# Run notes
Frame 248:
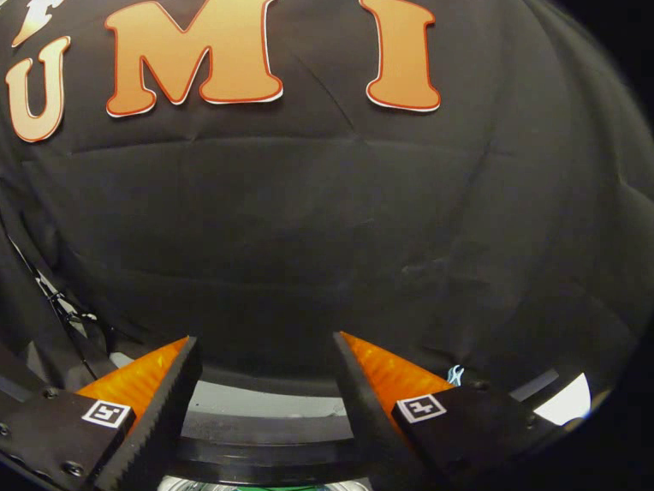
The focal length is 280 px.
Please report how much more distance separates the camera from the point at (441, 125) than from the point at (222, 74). ~10 centimetres
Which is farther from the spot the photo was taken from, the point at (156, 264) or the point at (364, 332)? the point at (364, 332)
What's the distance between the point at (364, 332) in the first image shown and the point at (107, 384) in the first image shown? ~80 centimetres
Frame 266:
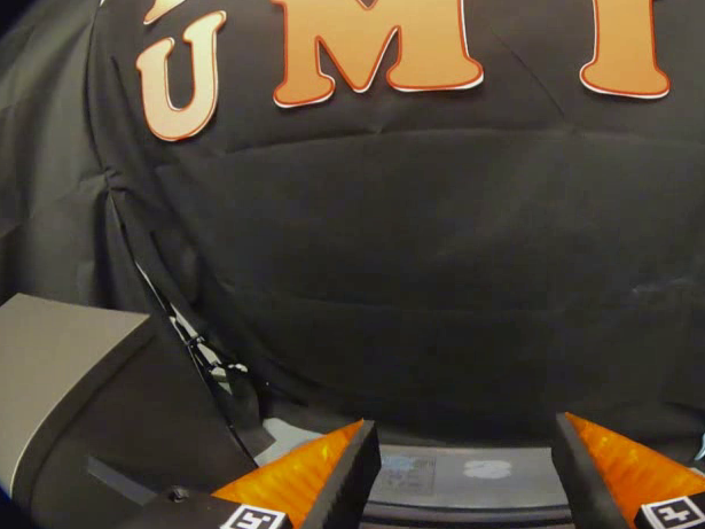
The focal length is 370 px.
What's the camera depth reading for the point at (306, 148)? ~66 centimetres
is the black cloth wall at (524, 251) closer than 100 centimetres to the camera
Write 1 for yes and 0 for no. 1
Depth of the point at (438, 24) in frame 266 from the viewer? ~47 centimetres
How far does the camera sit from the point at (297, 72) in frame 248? ~40 centimetres
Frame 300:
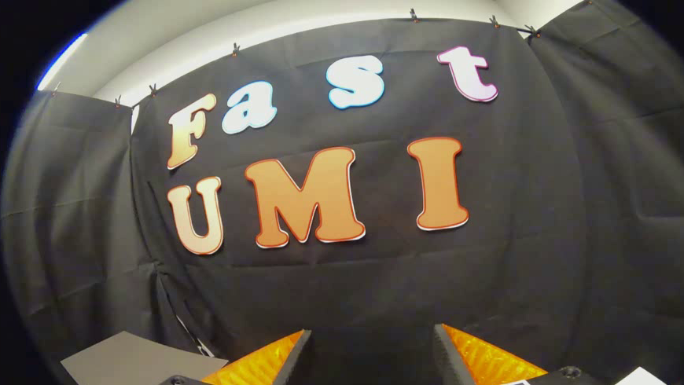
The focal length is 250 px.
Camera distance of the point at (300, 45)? ~89 centimetres
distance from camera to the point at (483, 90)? ~74 centimetres
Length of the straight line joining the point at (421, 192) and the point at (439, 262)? ~25 centimetres
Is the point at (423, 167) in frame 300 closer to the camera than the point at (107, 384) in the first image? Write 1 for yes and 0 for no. 0
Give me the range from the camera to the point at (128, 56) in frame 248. ~31 centimetres
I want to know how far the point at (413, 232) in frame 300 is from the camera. ~72 centimetres
